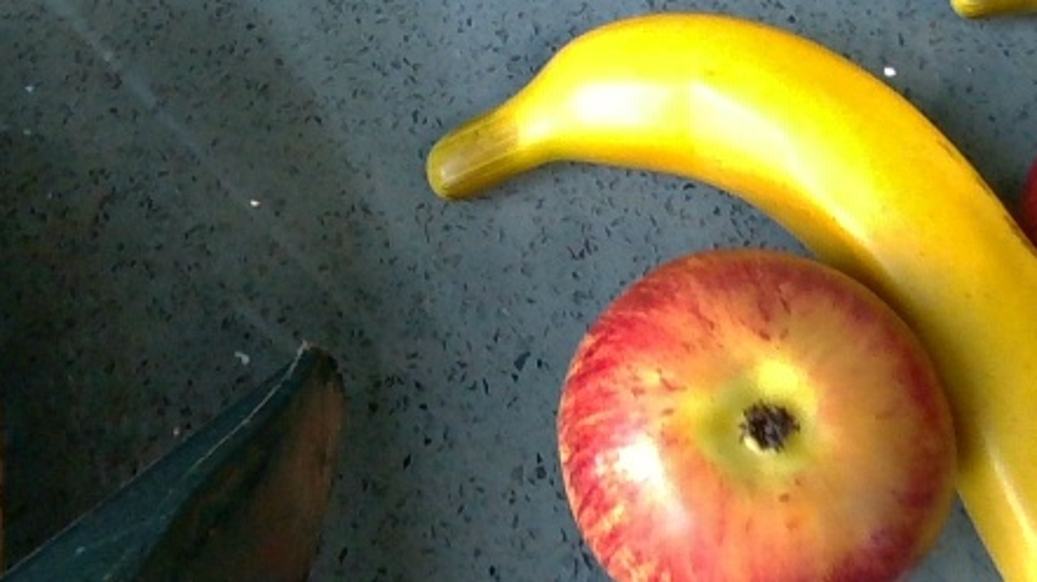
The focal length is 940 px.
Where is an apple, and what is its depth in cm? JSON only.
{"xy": [756, 418], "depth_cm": 15.0}
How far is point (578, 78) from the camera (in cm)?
22.1
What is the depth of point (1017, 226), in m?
0.20
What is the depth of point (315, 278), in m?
0.23
